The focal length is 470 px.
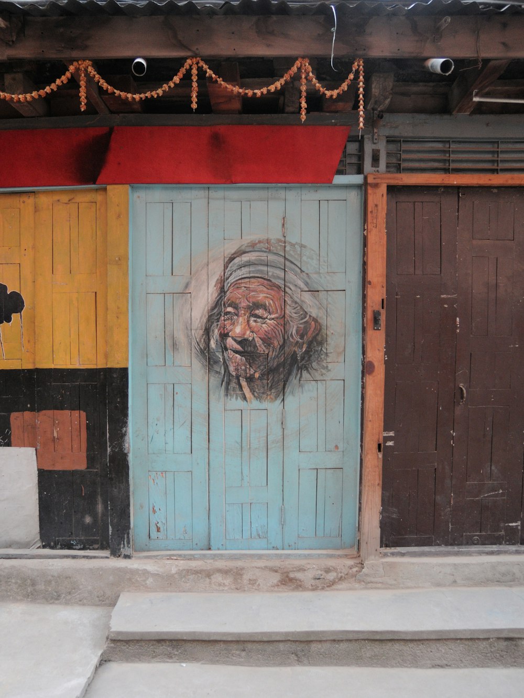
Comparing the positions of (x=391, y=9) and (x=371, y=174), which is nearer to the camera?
(x=391, y=9)

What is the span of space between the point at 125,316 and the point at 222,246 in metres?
0.90

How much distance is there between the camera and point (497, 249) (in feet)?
11.7

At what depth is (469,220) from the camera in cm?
355

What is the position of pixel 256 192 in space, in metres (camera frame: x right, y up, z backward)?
(-0.04, 1.18, -3.51)

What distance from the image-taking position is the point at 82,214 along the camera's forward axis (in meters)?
3.56

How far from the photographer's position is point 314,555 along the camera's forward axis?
355 cm

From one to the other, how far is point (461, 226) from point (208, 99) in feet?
7.05

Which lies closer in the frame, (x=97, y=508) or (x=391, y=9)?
(x=391, y=9)

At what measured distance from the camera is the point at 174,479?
3.58 meters

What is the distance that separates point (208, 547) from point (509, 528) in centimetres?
235

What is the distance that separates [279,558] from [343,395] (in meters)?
1.33

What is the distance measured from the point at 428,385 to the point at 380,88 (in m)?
2.18

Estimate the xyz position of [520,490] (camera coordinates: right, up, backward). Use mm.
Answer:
(2015, -1109, -3631)

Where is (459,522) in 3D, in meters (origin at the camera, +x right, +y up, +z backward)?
(1.53, -1.35, -3.61)

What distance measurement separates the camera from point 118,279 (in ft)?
11.3

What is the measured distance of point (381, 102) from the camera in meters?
3.33

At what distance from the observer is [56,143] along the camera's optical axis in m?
3.46

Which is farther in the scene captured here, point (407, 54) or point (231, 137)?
point (231, 137)

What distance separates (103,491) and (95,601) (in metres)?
0.78

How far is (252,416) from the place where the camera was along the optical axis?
3.57 meters
